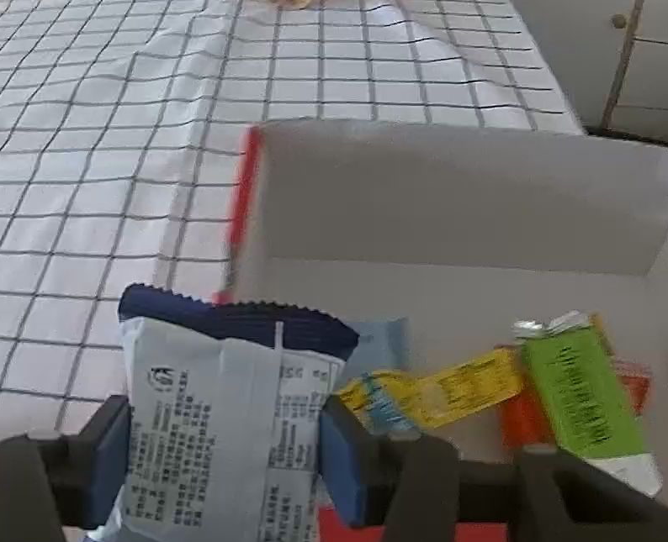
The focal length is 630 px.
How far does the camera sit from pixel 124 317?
145 mm

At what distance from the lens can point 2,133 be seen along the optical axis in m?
0.511

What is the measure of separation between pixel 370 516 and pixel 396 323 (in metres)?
0.265

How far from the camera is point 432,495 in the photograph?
0.079m

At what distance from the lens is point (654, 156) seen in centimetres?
34.0

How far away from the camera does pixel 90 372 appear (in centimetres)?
35.6

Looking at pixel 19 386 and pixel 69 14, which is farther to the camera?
pixel 69 14

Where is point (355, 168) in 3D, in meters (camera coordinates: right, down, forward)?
(0.013, -0.059, 0.362)

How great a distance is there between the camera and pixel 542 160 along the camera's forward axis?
351 millimetres

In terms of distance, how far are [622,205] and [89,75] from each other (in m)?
0.497

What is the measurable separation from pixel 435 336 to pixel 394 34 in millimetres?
382

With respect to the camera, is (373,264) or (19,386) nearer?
(19,386)

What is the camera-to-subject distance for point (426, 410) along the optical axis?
317 millimetres

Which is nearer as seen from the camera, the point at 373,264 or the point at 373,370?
the point at 373,370

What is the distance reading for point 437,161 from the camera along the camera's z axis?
357 millimetres

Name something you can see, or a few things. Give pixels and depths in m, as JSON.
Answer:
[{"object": "green bar", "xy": [578, 387], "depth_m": 0.298}, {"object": "pale-blue snack packet", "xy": [227, 447], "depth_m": 0.133}, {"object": "yellow wrapper", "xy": [442, 387], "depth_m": 0.319}]

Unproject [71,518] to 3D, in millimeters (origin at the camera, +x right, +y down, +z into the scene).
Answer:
(-40, 40, 87)

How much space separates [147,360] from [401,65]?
1.679 ft
